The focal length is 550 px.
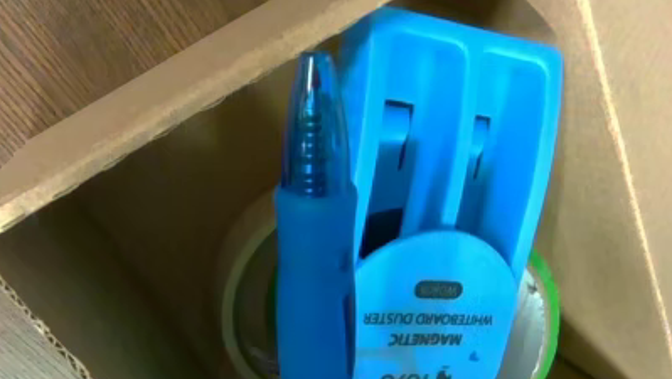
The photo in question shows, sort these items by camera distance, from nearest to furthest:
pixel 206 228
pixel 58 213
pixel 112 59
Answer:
pixel 58 213 < pixel 112 59 < pixel 206 228

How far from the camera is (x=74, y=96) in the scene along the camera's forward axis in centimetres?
18.4

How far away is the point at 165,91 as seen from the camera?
11.3 cm

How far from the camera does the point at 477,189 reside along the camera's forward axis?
5.41 inches

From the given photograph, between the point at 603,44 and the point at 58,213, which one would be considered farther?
the point at 58,213

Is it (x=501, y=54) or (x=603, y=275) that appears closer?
(x=501, y=54)

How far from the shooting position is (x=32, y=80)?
178 millimetres

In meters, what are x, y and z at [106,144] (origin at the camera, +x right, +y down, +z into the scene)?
(-0.040, -0.008, 0.095)

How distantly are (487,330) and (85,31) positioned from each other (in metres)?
0.156

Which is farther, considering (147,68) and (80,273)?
(147,68)

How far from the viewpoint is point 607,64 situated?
0.133m

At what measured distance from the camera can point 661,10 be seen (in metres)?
0.165

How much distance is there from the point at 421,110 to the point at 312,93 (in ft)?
0.204

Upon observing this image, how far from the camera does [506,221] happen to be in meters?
0.136

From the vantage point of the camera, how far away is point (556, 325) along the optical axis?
0.182 metres

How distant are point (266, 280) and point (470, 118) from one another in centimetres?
9.6

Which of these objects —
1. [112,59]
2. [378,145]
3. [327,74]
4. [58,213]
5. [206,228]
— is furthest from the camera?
[206,228]

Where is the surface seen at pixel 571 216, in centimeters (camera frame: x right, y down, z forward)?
(7.3, 0.8, 17.0)

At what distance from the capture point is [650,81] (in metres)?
0.157

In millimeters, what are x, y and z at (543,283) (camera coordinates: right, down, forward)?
(67, 31, 176)

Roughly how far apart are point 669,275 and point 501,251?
0.220 feet

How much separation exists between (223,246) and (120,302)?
0.051m

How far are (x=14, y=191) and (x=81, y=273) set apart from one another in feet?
0.164
